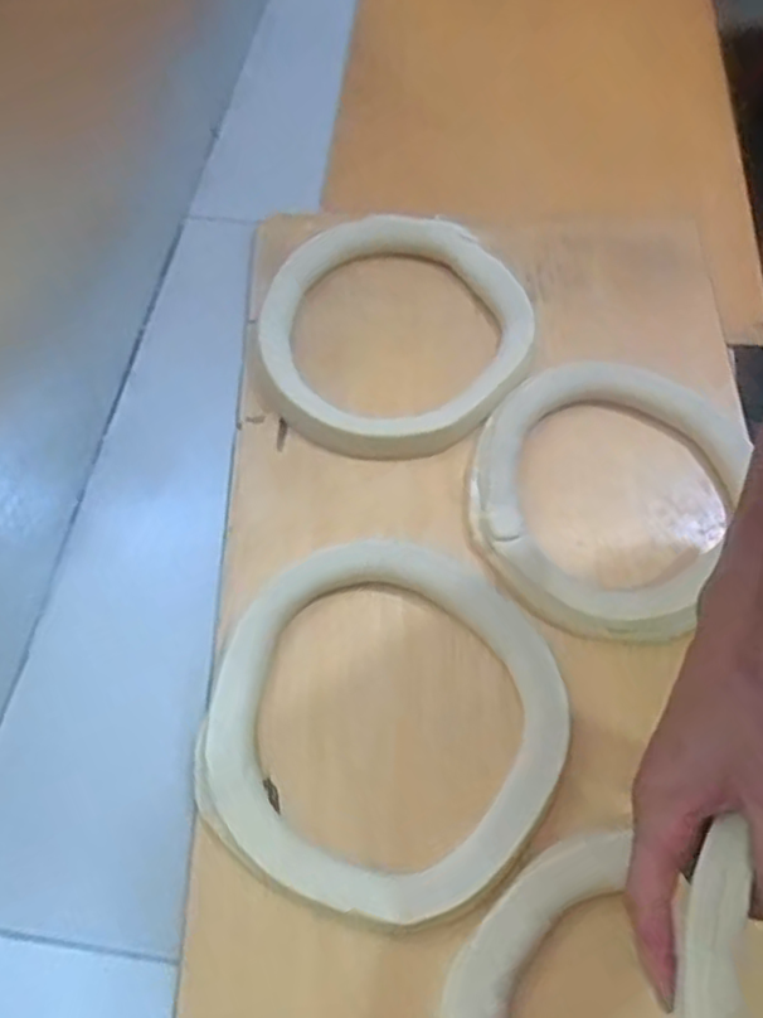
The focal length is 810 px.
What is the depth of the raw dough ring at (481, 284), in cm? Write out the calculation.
Opposite edges: (255, 331), (536, 331)
True span ≈ 23.2 cm
Apparent span = 536 − 255 = 281 px
Depth = focal length × true span / apparent span = 810 × 23.2 / 281 = 66.9 cm
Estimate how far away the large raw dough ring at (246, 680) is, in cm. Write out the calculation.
Opposite edges: (381, 539), (381, 924)
True span ≈ 25.0 cm
Apparent span = 924 − 539 = 385 px
Depth = focal length × true span / apparent span = 810 × 25.0 / 385 = 52.6 cm
